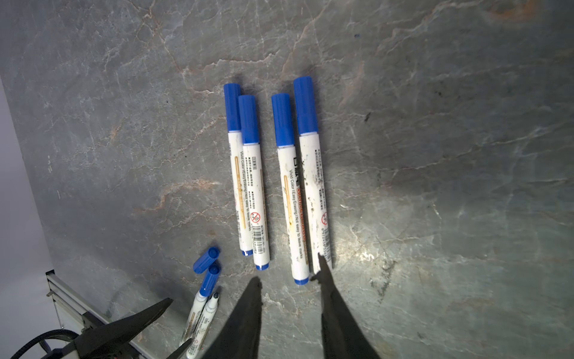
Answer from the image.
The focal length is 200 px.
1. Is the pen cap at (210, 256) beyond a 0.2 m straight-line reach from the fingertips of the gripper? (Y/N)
N
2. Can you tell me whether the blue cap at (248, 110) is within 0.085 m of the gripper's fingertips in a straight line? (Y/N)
N
